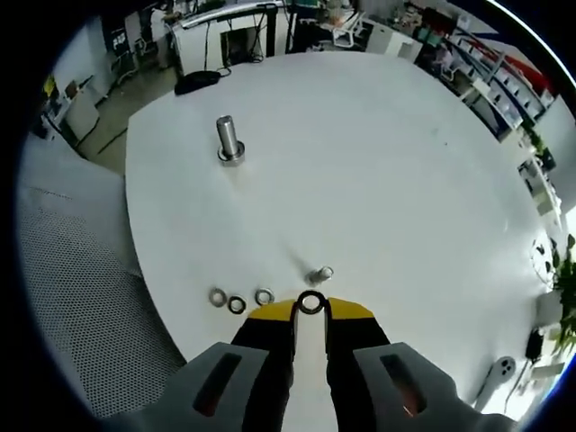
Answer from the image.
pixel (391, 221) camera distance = 21.8 centimetres
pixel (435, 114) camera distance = 37.1 centimetres
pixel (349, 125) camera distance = 28.1 centimetres
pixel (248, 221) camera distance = 19.8 centimetres
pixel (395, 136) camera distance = 28.9 centimetres
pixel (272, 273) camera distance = 18.0 centimetres
